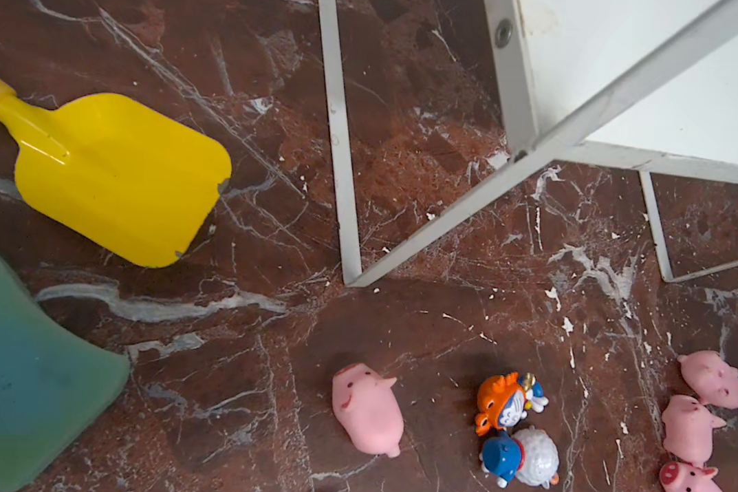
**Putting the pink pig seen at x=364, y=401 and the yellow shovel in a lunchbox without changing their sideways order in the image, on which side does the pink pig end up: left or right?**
right

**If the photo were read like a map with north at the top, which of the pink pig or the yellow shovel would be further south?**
the pink pig

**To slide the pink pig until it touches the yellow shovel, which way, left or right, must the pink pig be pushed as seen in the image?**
left

